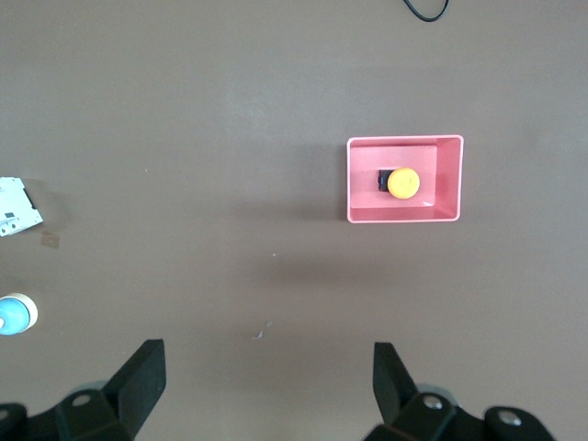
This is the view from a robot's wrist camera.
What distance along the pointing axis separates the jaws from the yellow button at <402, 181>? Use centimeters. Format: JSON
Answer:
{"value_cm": 28.3}
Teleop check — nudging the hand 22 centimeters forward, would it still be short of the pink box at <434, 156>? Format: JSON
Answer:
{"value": true}
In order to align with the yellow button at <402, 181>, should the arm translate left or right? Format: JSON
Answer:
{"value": "right"}
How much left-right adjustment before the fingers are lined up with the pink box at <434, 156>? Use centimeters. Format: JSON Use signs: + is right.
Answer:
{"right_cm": 21.1}
